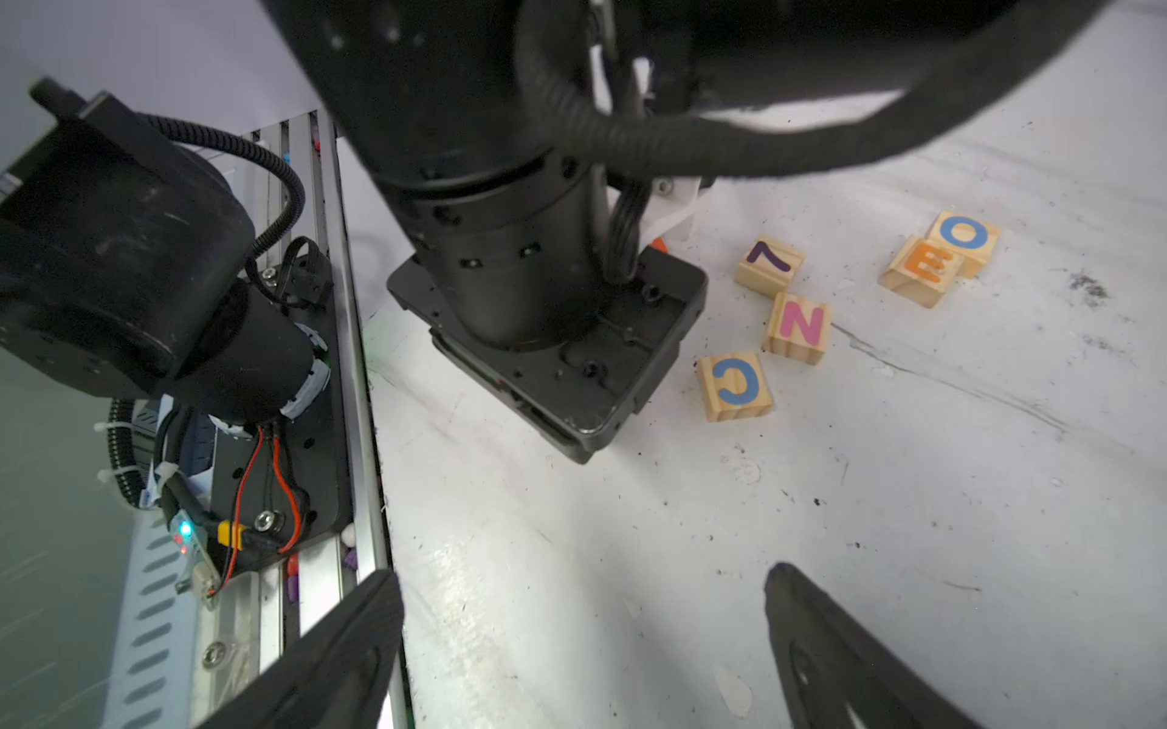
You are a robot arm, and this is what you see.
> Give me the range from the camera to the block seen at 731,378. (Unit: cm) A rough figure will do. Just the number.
21
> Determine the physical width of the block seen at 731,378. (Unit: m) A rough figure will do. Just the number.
0.03
